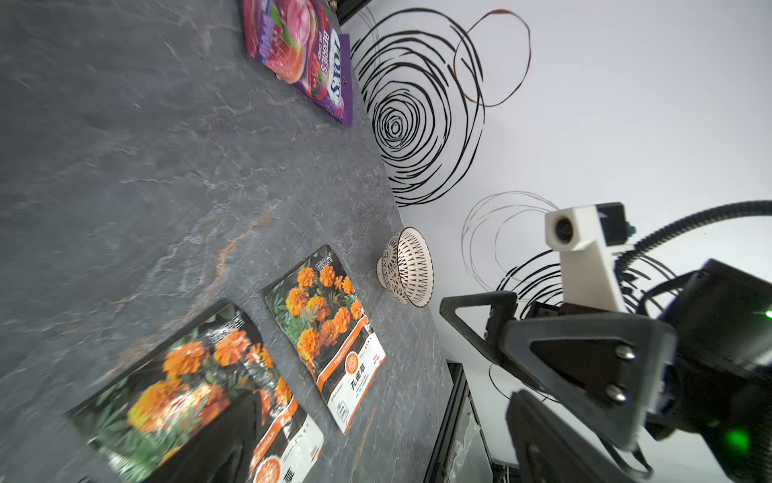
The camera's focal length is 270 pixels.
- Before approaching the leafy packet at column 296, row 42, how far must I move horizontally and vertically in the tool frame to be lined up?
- 102 millimetres to the left, then 142 millimetres up.
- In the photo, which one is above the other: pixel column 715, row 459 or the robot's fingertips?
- The robot's fingertips.
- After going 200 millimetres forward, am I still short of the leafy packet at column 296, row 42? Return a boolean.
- True
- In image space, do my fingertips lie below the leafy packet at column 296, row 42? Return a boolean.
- True.
